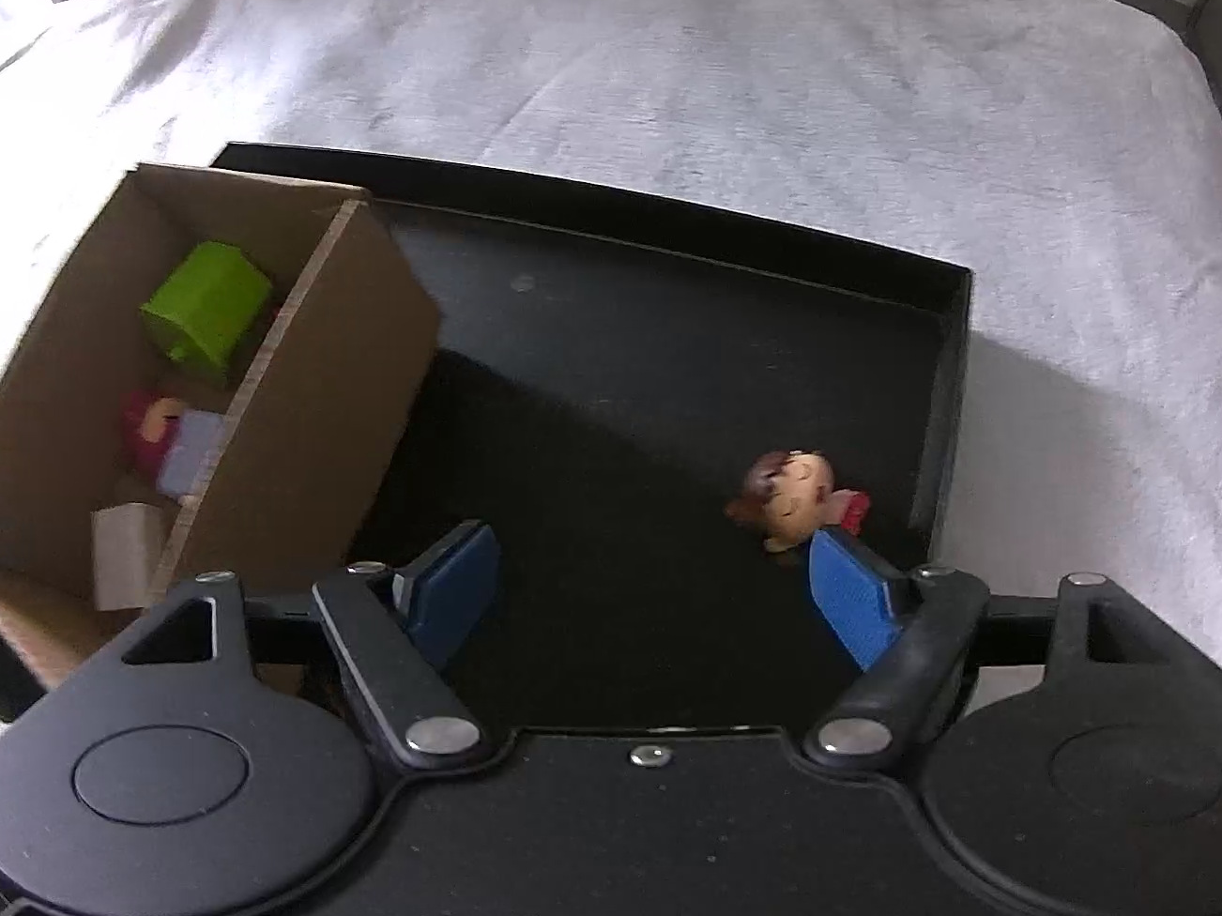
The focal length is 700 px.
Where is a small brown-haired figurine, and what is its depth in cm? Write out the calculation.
Position in the image: (789, 495)
Endpoints: (764, 545), (832, 467)
Apparent size = √((832 − 764)² + (545 − 467)²) = 103 px
Actual size ≈ 3.6 cm
Distance from the camera = focal length × actual size / apparent size = 700 × 3.6 / 103 = 24.5 cm
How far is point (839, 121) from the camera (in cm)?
34.7
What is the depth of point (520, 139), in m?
0.371
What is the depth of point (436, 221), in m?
0.336
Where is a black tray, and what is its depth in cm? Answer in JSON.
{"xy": [628, 343], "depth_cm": 29.1}
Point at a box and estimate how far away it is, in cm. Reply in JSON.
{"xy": [314, 419], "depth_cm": 21.1}
